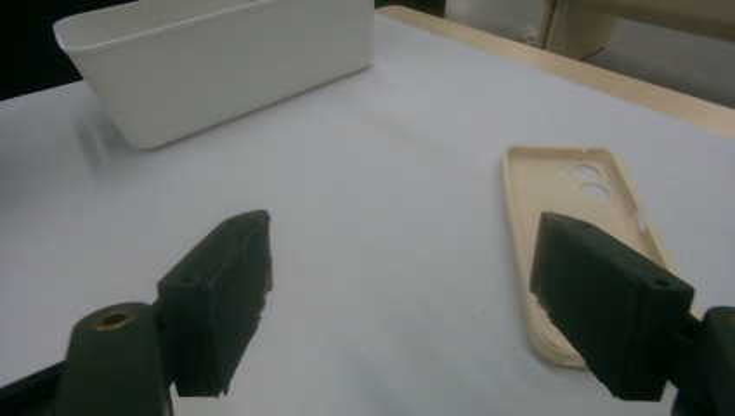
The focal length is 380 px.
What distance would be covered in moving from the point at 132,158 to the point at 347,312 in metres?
0.246

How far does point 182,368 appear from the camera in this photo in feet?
0.216

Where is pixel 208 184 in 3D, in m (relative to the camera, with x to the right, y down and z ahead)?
(-0.123, -0.018, 0.293)

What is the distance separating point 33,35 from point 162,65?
332mm

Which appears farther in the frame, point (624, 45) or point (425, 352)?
point (624, 45)

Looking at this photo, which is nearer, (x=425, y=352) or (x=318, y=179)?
(x=425, y=352)

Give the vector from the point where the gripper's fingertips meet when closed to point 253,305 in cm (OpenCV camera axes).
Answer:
(-3.4, 1.5, -2.9)

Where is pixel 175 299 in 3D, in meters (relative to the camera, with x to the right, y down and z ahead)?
(-0.032, 0.015, 0.063)

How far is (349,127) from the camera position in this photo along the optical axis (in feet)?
1.108

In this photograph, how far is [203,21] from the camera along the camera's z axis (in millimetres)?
296

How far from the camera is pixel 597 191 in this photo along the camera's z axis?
258 mm

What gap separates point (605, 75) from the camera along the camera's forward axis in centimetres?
42.3

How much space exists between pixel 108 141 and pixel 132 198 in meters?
0.099

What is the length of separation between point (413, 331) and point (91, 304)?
0.189m

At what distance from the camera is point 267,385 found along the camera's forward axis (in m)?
0.182

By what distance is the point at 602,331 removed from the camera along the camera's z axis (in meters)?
0.074

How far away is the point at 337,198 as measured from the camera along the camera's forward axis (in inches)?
10.71

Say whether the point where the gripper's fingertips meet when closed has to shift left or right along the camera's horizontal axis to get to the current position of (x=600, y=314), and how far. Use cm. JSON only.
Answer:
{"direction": "right", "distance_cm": 3.7}

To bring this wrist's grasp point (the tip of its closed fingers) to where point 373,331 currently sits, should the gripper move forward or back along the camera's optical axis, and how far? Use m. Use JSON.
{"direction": "forward", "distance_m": 0.085}

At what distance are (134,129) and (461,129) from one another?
0.908 ft

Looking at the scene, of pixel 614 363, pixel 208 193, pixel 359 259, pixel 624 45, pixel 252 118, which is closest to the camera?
pixel 614 363

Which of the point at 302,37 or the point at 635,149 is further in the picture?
the point at 302,37

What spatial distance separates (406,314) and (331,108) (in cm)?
22.9

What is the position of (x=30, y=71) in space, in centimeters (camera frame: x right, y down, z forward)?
(-43.9, -17.7, 48.9)

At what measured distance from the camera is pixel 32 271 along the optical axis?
0.792 feet

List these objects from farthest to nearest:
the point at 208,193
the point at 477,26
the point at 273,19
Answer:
the point at 477,26
the point at 273,19
the point at 208,193

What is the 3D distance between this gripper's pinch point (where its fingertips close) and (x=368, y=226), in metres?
0.139
